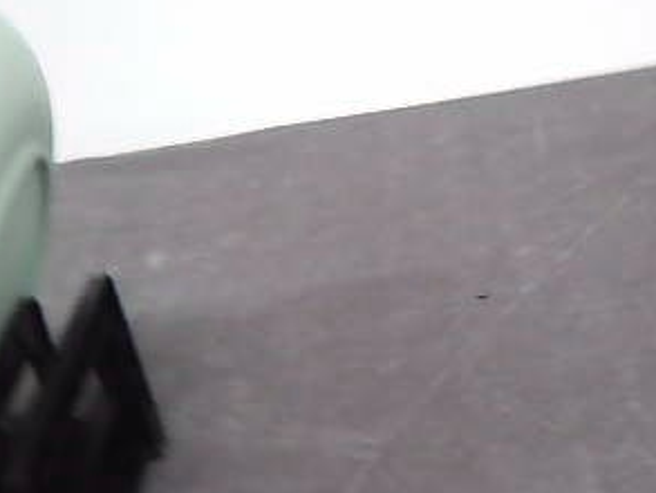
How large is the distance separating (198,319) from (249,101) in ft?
0.88

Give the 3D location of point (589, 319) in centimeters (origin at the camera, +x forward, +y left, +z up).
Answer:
(43.7, -11.4, -3.2)

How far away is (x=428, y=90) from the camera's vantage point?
2.364ft

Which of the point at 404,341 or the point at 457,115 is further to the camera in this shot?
the point at 457,115

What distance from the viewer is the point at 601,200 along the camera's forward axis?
542mm

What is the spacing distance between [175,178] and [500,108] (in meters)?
0.23

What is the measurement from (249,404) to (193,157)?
32.2 centimetres

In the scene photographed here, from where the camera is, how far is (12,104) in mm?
305

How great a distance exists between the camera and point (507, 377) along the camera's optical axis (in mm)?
410

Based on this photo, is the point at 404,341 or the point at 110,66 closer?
the point at 404,341

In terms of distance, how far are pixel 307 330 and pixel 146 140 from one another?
31.8cm

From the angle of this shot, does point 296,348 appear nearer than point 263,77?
Yes

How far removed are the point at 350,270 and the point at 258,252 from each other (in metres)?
0.07

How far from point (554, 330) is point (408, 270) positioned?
0.10 m

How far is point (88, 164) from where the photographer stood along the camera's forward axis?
2.430 feet

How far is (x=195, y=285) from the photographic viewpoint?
21.14 inches

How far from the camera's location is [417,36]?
70.6 cm

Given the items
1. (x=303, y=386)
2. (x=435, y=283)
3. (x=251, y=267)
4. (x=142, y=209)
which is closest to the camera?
(x=303, y=386)

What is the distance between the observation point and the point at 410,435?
15.25 inches

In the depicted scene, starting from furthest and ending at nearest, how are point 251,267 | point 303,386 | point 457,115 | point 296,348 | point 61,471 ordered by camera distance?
point 457,115 → point 251,267 → point 296,348 → point 303,386 → point 61,471

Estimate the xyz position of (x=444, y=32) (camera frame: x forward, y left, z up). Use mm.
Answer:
(704, -80, 146)

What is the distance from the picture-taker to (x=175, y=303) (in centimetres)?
52.2

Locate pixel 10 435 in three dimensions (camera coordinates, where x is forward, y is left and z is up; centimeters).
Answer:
(31.5, 9.9, -5.9)
